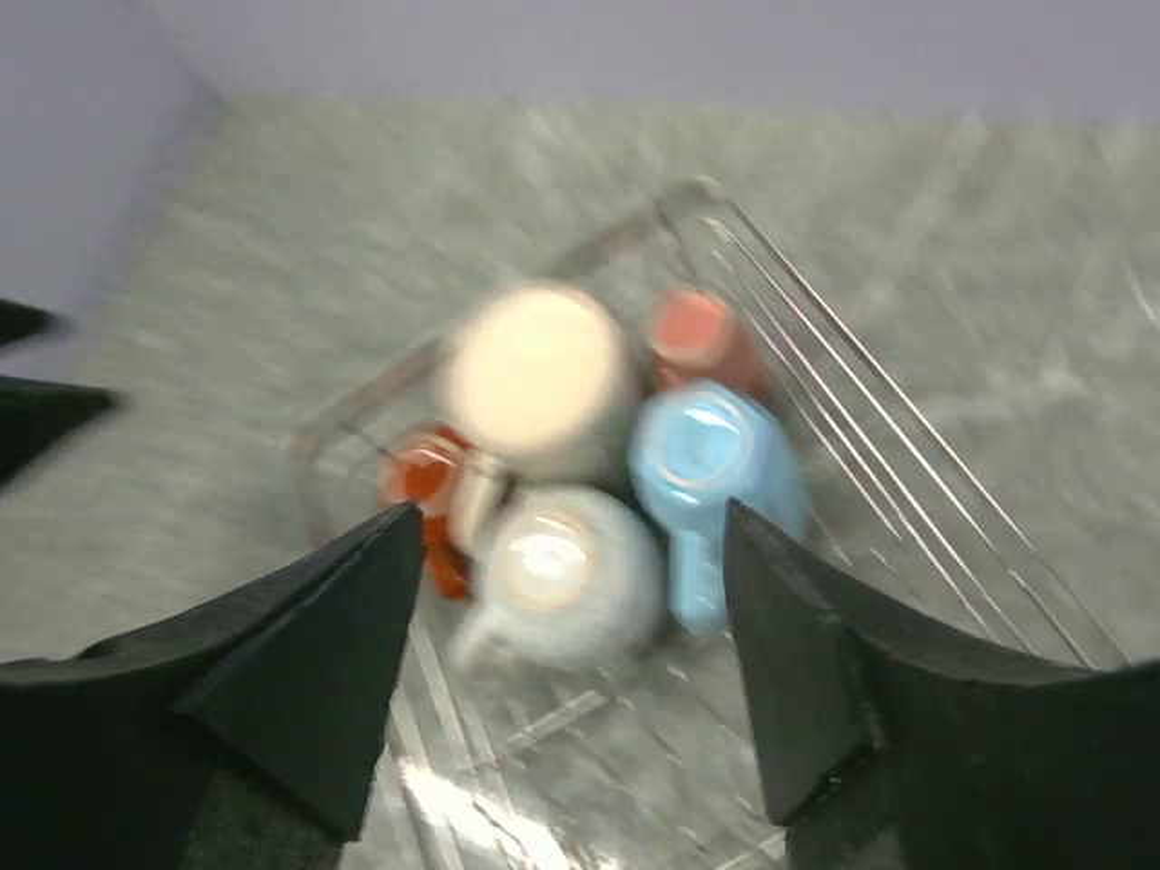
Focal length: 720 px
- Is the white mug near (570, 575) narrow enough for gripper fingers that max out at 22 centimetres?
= Yes
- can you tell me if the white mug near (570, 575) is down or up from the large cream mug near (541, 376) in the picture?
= down
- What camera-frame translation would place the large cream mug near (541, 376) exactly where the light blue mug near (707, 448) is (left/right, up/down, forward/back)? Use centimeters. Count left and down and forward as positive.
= [-8.0, 3.7, -4.5]
